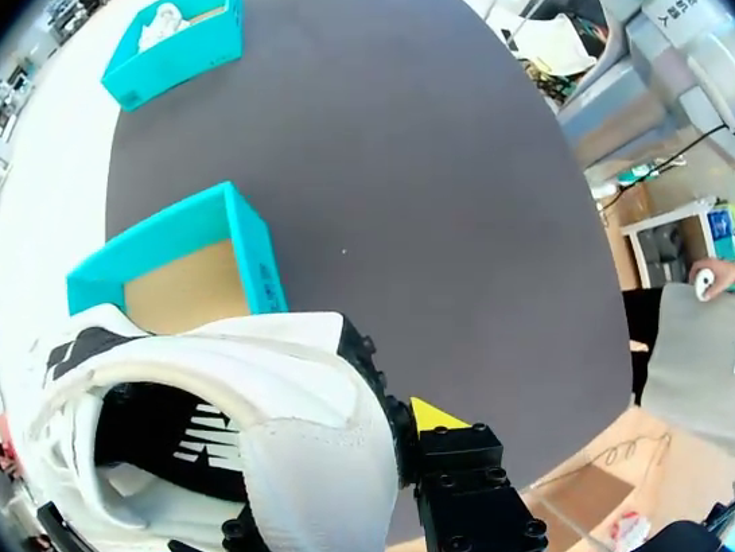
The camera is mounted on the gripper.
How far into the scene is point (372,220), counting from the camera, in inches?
16.0 inches.
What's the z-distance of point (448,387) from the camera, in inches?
15.2 inches.
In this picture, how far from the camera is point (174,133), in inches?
15.7 inches.
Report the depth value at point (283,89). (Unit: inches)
16.7 inches.
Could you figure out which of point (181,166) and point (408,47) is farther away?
Point (408,47).
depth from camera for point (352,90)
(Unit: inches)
17.1 inches.
